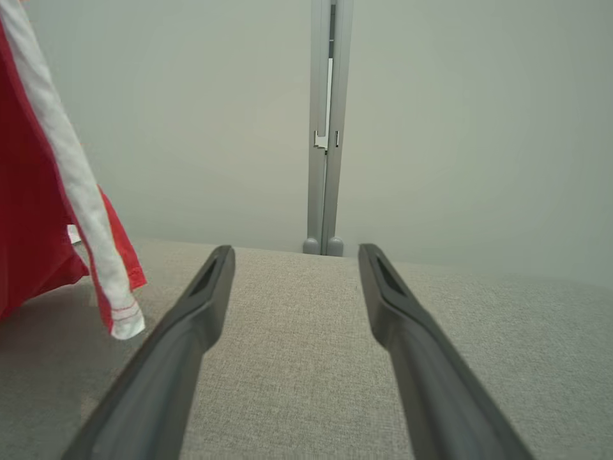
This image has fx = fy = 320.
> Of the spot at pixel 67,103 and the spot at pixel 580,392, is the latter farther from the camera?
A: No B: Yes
A
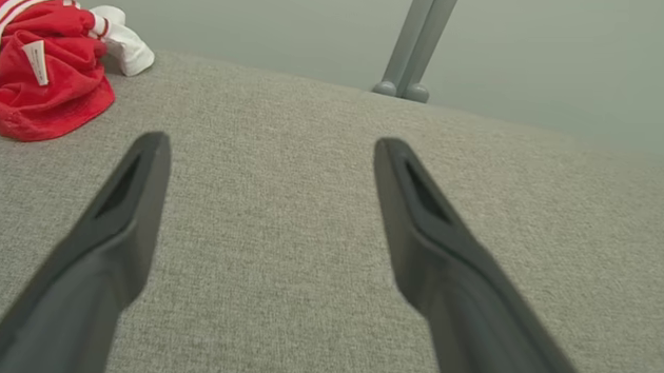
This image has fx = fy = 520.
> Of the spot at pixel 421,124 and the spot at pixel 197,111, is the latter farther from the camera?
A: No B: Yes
A
